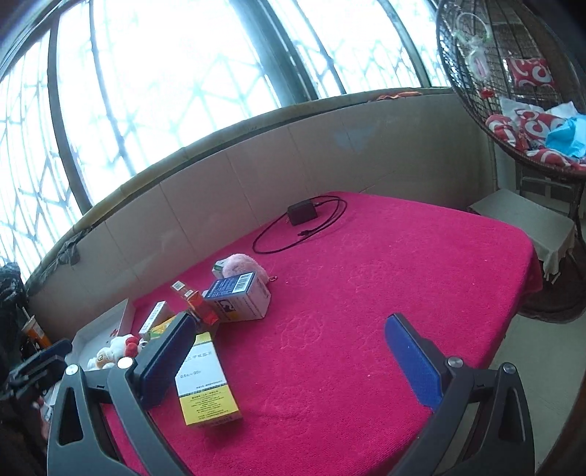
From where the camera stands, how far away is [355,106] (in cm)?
66.7

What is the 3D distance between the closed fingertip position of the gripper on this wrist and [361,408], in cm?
11.8

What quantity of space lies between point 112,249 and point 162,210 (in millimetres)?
197

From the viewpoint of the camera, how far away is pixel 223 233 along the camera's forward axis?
24.55 inches

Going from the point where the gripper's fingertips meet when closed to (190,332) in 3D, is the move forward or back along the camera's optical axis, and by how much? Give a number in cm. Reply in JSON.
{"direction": "back", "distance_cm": 2.7}

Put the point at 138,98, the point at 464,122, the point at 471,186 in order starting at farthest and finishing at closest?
the point at 471,186 → the point at 464,122 → the point at 138,98

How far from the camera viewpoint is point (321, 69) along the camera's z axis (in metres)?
0.737

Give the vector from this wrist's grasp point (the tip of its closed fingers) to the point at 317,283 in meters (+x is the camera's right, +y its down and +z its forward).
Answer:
(0.040, 0.015, 0.205)

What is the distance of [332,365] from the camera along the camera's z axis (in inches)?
7.98

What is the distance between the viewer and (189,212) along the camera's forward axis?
57.1 centimetres

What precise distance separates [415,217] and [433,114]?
0.941 metres

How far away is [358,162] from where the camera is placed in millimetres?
731

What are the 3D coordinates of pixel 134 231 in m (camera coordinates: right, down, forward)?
(-0.432, -0.049, 0.519)

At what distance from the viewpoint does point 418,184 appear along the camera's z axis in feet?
2.911

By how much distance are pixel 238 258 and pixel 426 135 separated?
104.7 cm

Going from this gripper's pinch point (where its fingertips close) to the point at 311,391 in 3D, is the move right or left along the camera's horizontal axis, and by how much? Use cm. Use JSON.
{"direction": "right", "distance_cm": 2.0}

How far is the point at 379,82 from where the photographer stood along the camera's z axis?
0.923 m

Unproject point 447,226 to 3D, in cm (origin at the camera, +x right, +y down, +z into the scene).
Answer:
(25.5, -3.7, 29.9)

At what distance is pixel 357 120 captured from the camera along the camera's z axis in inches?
26.98

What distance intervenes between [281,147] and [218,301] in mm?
492

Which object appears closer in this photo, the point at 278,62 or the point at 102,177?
the point at 102,177

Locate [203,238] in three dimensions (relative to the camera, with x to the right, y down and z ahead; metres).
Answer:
(-0.243, -0.028, 0.606)

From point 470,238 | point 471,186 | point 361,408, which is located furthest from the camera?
point 471,186

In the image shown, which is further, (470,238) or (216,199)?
(216,199)

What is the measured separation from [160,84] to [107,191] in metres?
0.454

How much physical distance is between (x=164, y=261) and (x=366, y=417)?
61.4 cm

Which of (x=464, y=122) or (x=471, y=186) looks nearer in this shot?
(x=464, y=122)
